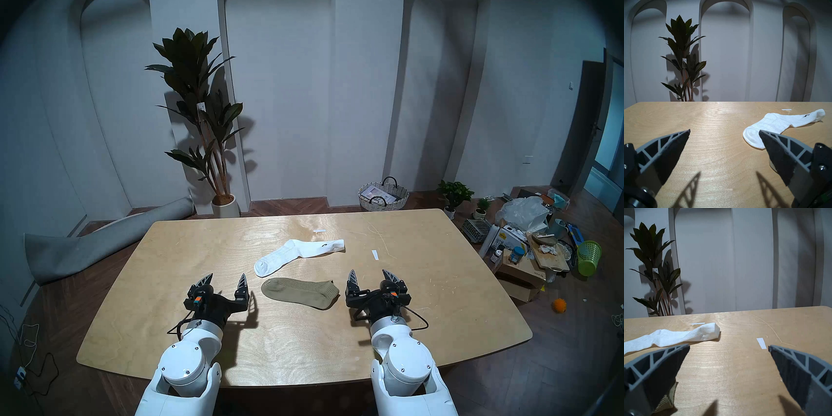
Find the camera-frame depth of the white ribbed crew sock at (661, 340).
About 1.0 feet.
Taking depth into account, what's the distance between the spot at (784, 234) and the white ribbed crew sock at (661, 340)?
About 6.7 feet.
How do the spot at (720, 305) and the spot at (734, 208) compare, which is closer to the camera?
The spot at (734, 208).
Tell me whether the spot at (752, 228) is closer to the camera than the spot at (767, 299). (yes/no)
Yes.
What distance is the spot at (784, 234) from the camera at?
About 5.3 feet.
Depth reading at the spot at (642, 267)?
About 5.0 feet.
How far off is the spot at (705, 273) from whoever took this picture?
About 5.7 feet.
